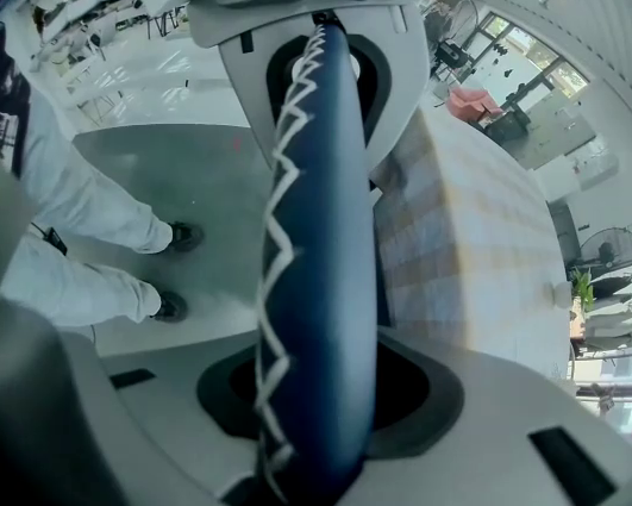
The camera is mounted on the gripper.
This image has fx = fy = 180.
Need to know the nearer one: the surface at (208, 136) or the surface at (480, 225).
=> The surface at (480, 225)
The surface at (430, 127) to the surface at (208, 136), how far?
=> ~1240mm
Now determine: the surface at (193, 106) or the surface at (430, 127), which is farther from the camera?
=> The surface at (193, 106)
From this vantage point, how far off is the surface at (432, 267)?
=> ~167mm
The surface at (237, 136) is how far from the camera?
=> ~954mm
